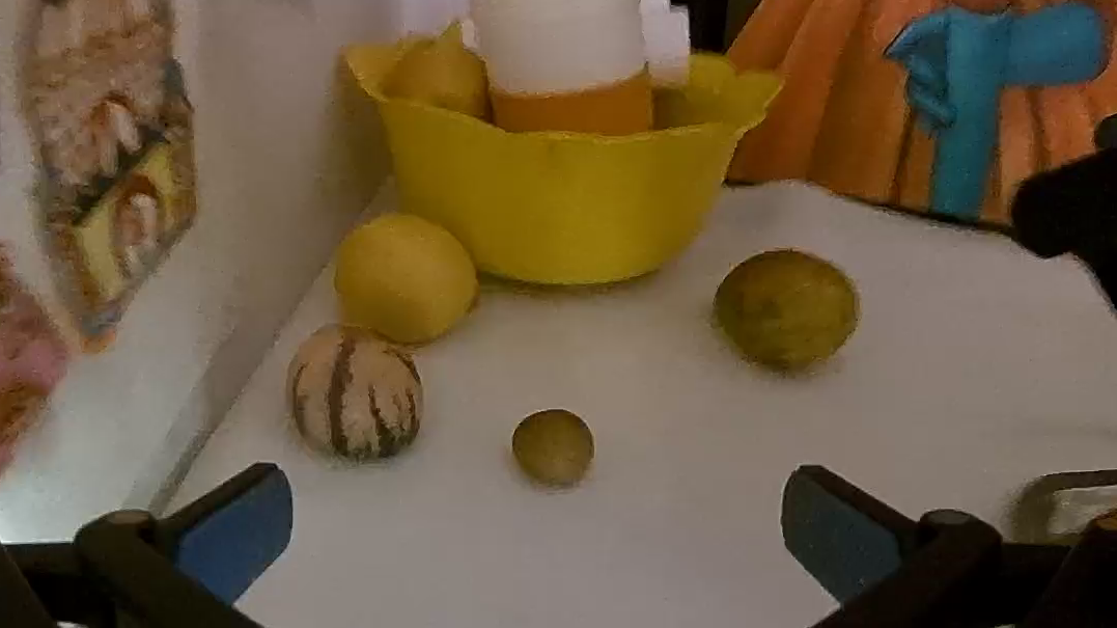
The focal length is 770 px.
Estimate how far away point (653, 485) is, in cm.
27.5
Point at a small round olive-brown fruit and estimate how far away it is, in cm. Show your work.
Position in the image: (550, 443)
Edge pixels: (512, 448), (593, 448)
Span in pixels = 593 - 512 = 81 px
True span ≈ 2.9 cm
Distance = focal length × true span / span in pixels = 770 × 2.9 / 81 = 27.6 cm
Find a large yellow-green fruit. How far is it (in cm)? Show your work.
Position in the image: (406, 279)
Edge pixels: (338, 250), (471, 306)
Span in pixels = √((471 - 338)² + (306 - 250)²) = 144 px
True span ≈ 6.3 cm
Distance = focal length × true span / span in pixels = 770 × 6.3 / 144 = 33.7 cm
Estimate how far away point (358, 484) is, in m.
0.265
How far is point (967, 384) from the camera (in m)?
0.332
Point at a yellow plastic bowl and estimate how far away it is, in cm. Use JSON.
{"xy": [561, 209], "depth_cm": 33.3}
